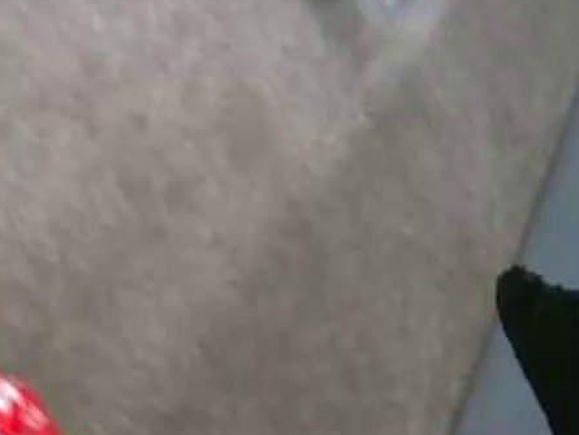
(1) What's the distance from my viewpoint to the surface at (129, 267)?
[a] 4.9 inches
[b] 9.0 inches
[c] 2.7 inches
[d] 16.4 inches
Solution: b
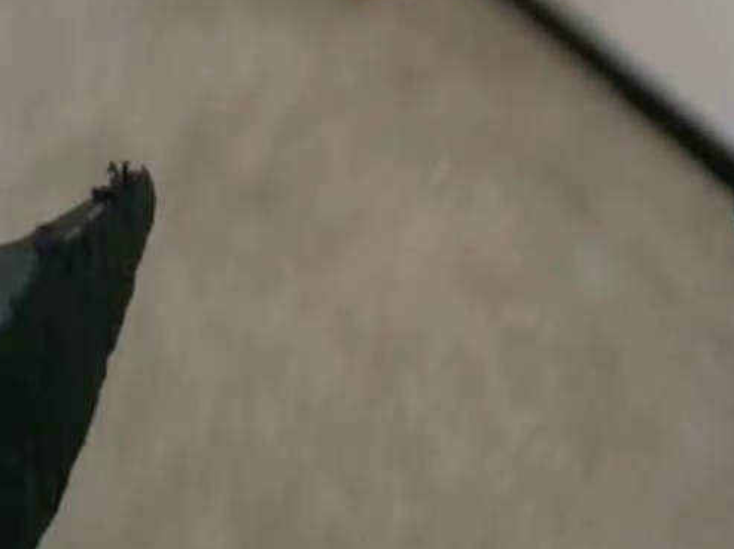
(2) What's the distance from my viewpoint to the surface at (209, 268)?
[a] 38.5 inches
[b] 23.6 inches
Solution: b
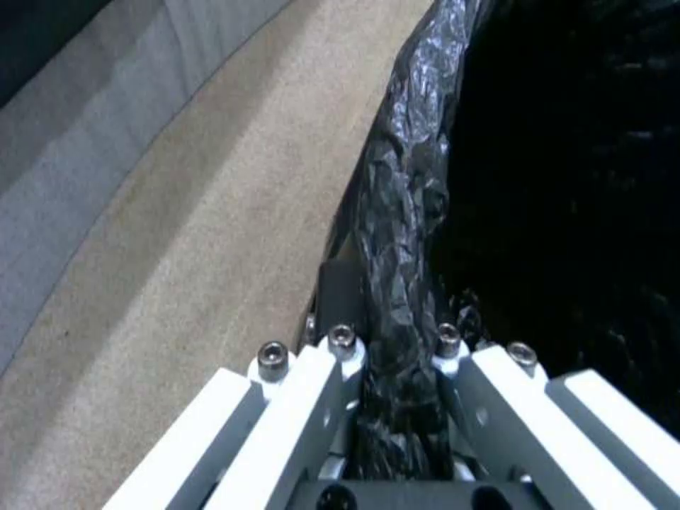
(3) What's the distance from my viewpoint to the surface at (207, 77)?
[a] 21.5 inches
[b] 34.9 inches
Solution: a
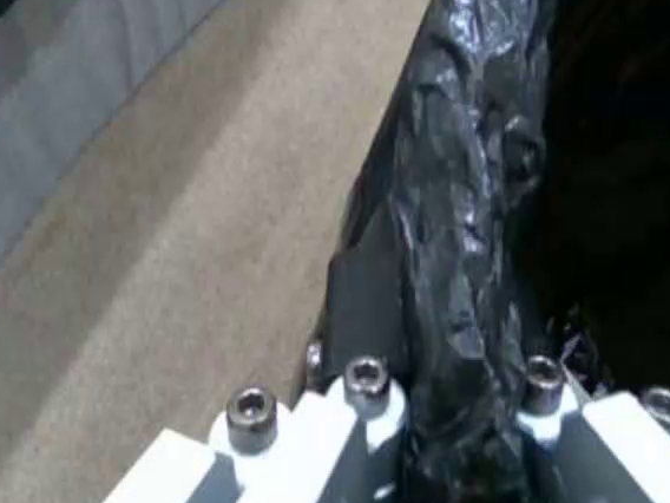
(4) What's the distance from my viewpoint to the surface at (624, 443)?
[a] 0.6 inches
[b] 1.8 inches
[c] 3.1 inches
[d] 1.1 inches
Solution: c
